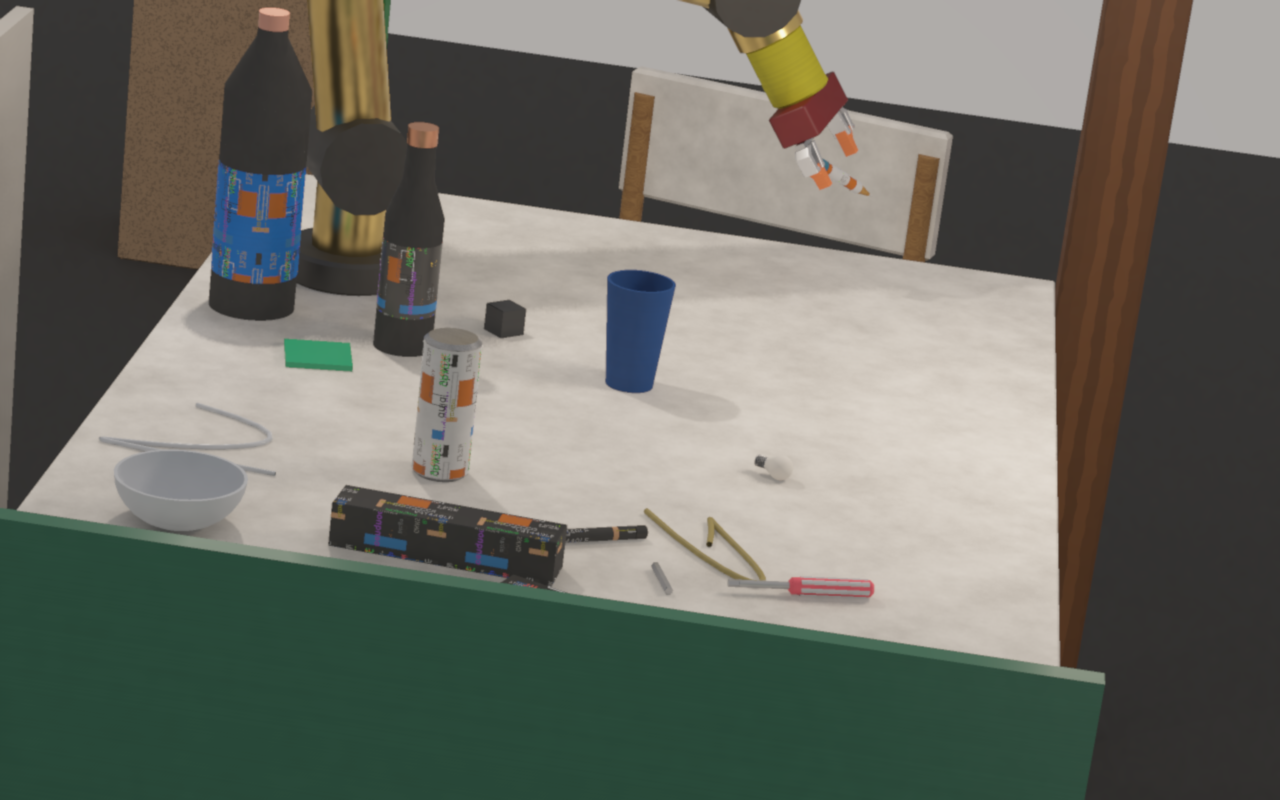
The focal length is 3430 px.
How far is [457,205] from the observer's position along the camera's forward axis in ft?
12.835

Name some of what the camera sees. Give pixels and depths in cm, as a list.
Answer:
- cup (635, 327): 337.3 cm
- block (505, 319): 350.4 cm

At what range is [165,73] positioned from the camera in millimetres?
5897

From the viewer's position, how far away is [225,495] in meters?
2.936

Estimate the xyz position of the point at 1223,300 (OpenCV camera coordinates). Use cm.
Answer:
(111.1, -18.9, 652.8)

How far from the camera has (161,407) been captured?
322.4 centimetres

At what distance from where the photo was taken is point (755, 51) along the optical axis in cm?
370.6

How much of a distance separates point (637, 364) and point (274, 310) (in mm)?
383

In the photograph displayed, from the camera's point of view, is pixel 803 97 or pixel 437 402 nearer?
pixel 437 402

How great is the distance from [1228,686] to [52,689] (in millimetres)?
2563

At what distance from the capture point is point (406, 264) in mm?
3393

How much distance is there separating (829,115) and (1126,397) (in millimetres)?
2326

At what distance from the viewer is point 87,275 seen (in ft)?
19.434

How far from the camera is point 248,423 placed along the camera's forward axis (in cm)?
320.6

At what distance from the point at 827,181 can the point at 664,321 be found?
41.0 cm

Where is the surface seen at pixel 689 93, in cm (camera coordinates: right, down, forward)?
(6.2, -38.7, 432.8)

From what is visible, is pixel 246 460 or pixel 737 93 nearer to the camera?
pixel 246 460

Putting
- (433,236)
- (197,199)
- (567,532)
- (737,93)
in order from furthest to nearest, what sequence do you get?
(197,199), (737,93), (433,236), (567,532)
